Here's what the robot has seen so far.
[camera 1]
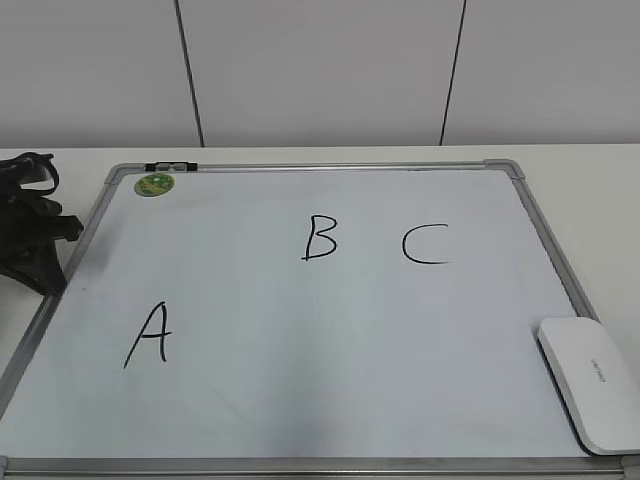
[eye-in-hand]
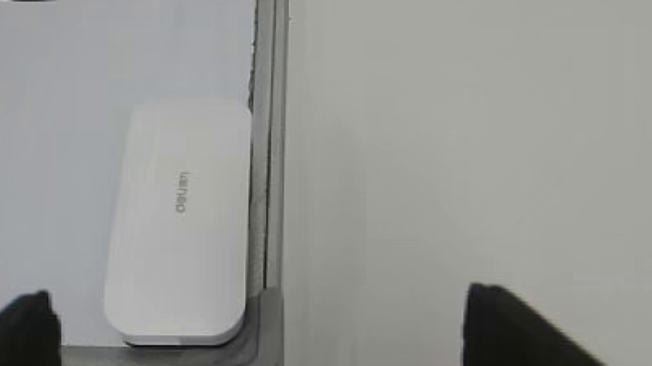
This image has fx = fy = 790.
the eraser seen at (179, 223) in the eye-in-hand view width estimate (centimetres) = 6.1
